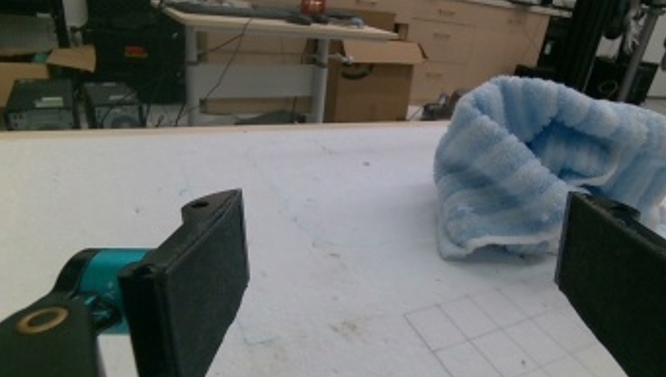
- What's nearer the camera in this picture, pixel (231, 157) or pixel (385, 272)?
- Pixel (385, 272).
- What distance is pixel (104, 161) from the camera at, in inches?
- About 13 inches.
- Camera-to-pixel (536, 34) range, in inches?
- About 129 inches.
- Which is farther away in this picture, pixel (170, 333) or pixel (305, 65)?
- Pixel (305, 65).
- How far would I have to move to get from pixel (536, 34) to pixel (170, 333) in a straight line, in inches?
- About 150 inches.
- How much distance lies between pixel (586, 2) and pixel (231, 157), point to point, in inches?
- About 94 inches.
